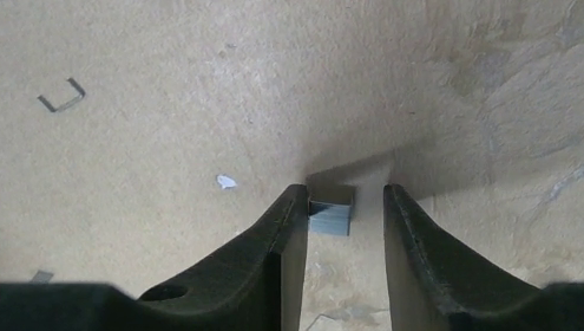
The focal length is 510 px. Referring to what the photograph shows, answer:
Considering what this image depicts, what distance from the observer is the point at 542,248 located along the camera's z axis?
15.4cm

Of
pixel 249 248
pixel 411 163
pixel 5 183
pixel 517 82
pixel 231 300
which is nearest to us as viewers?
pixel 231 300

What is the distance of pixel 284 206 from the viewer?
0.123 meters

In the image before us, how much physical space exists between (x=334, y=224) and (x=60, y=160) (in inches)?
3.36

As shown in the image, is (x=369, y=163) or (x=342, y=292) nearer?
(x=369, y=163)

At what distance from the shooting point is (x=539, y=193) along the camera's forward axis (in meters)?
0.142

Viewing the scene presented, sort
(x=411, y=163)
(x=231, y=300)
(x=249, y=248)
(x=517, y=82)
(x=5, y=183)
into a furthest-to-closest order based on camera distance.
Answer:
(x=5, y=183) → (x=411, y=163) → (x=517, y=82) → (x=249, y=248) → (x=231, y=300)

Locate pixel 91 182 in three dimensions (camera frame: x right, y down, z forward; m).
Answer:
(-0.062, 0.005, 0.167)

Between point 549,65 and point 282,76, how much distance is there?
0.220ft

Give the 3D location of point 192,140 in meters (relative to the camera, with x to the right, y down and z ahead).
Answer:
(-0.028, -0.007, 0.151)

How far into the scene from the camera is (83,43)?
5.41 inches

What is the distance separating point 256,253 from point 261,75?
5.6cm

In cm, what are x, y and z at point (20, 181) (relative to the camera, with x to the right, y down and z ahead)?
(-8.5, 0.5, 17.2)

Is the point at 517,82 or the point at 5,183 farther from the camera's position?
the point at 5,183

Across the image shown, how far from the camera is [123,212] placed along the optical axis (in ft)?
0.568

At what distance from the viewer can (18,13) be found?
5.33 inches

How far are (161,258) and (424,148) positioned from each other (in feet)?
0.327

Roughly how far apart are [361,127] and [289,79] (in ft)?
0.077

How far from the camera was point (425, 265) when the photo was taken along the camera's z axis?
0.279 feet

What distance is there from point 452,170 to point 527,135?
2.3 cm

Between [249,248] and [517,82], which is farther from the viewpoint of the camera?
[517,82]

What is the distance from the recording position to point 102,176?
0.165m

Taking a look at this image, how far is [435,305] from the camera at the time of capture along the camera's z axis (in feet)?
0.204
